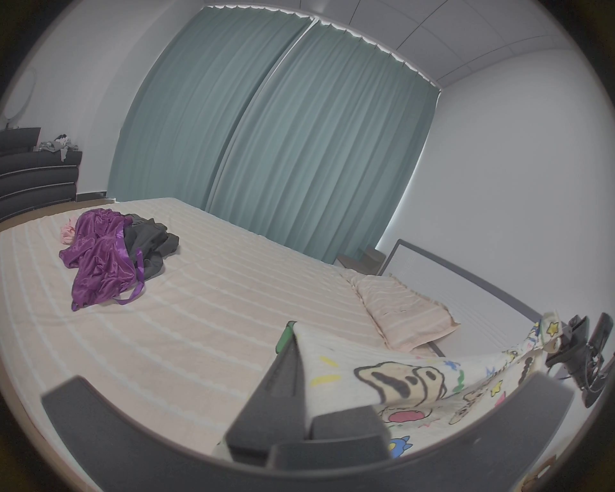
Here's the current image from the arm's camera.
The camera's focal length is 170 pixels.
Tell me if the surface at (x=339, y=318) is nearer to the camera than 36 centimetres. No.
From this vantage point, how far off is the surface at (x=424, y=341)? 59.8 centimetres.
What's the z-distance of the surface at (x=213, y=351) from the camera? 30.7 centimetres.
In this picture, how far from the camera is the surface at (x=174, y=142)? 121.2 centimetres.
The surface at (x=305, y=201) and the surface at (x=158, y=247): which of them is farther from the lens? The surface at (x=305, y=201).
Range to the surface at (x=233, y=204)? 144.8 centimetres.
